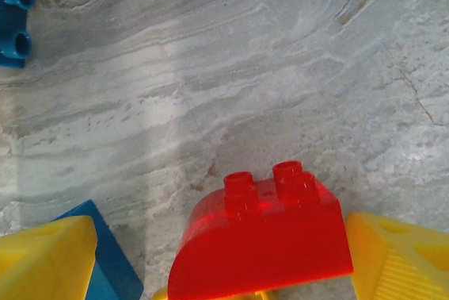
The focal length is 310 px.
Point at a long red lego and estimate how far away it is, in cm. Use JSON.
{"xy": [269, 233], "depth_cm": 7.7}
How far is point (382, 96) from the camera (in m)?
0.103
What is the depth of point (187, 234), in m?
0.086
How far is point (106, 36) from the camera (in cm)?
10.6
